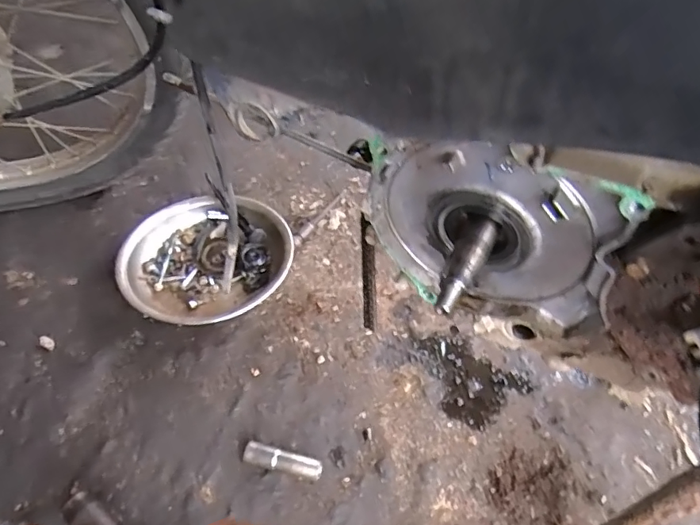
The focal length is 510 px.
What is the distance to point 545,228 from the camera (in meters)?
0.255

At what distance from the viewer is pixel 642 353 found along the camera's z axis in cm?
27.2

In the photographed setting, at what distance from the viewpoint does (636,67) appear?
141mm

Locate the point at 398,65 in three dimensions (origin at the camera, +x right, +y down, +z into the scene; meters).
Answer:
(0.017, -0.069, 0.178)

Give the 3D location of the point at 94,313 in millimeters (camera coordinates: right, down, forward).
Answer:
(-317, 64, 639)

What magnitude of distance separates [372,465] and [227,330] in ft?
0.763

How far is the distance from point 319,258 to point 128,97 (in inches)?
12.05

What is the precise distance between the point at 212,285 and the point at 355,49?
50.7 cm

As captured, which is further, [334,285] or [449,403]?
[334,285]

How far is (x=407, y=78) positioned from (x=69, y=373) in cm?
57.3

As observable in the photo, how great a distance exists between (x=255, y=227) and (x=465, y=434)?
1.217 ft

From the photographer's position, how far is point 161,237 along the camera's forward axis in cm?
68.2

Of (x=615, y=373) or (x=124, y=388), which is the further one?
(x=124, y=388)

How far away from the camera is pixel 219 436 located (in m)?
0.540

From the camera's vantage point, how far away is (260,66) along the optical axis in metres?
0.203

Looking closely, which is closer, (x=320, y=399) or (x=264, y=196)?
(x=320, y=399)

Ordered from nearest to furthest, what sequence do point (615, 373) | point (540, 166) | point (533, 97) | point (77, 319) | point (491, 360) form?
point (533, 97) < point (540, 166) < point (615, 373) < point (491, 360) < point (77, 319)

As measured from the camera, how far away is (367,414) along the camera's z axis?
550mm

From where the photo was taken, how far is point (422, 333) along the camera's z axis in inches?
23.63

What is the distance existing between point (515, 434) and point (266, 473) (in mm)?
258

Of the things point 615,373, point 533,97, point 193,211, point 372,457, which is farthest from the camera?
point 193,211

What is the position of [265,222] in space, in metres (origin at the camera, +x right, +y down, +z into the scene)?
(-0.117, -0.055, 0.702)

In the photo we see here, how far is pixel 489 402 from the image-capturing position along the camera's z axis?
54.8 centimetres
